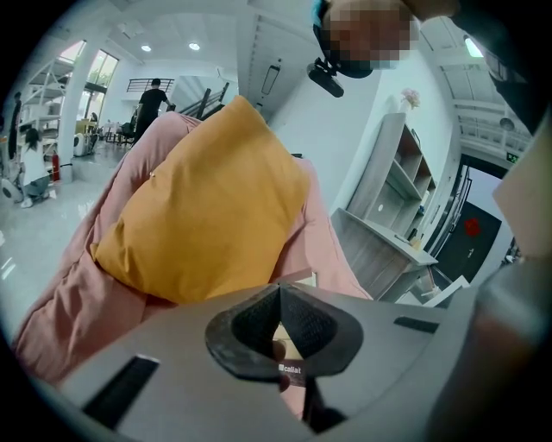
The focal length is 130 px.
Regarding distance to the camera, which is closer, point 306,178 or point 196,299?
point 196,299

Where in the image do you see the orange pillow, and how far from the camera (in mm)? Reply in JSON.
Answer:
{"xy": [207, 225], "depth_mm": 190}

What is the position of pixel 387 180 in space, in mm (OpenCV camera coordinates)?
(671, -243, 639)

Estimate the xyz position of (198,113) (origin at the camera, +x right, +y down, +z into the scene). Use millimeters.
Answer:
(-2574, -3508, 3161)

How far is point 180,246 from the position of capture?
0.530ft

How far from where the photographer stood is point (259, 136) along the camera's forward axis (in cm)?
26.1

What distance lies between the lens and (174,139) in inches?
10.91

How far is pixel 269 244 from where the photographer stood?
11.54 inches

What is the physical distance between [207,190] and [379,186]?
2.181 feet

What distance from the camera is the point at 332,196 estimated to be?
64.5 centimetres

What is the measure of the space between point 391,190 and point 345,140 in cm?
45.1

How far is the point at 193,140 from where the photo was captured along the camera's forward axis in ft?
0.58

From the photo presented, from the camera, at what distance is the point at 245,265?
0.25 m

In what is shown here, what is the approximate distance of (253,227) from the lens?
25.4cm

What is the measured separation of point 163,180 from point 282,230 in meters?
0.26

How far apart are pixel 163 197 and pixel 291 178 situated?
27.6cm

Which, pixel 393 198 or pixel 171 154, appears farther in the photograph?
pixel 393 198

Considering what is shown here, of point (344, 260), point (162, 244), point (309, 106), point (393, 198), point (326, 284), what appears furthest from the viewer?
point (309, 106)
